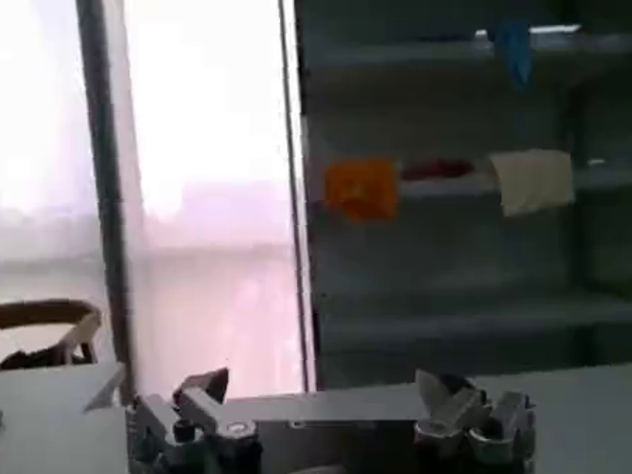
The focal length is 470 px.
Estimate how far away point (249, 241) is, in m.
1.75
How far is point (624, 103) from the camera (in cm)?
134.2
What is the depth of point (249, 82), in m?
1.69
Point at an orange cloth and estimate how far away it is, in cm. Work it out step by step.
Position in the image: (361, 180)
Endpoints: (325, 189), (396, 189)
Apparent size = 396 - 325 = 71 px
True size ≈ 17.6 cm
Distance = focal length × true size / apparent size = 470 × 17.6 / 71 = 116.5 cm
